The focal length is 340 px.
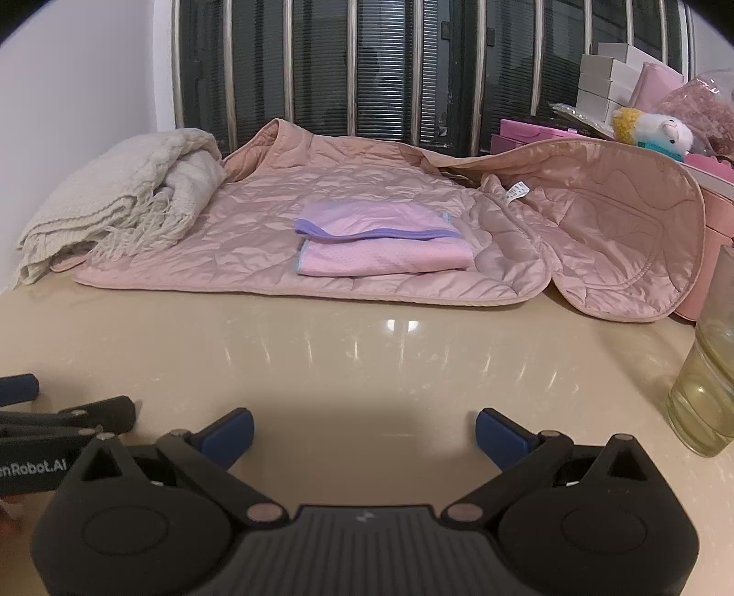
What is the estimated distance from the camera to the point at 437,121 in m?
0.678

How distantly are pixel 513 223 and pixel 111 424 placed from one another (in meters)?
0.349

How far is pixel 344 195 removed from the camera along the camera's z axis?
0.442 meters

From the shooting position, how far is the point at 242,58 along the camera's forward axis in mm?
524

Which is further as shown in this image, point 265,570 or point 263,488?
point 263,488

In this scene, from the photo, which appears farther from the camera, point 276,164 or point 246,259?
point 276,164

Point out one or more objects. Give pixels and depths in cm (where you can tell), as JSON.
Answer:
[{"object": "pink quilted jacket", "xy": [375, 215], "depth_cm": 28.0}, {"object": "plush toy", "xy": [655, 130]}]

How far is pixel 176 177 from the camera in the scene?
35.3 cm

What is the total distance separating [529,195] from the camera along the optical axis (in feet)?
1.475

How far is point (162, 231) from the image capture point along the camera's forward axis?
30.4 cm

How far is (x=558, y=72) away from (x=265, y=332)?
0.805m

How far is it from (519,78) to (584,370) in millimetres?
696

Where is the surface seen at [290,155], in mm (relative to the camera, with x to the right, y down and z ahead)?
(-157, -351, 605)

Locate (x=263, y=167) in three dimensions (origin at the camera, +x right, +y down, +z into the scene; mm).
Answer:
(-209, -325, 599)

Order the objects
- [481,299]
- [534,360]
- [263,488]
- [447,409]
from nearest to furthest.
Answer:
[263,488]
[447,409]
[534,360]
[481,299]

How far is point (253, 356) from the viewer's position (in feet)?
0.639

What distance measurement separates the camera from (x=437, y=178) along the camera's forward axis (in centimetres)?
52.2

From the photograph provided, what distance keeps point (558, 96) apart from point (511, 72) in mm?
119
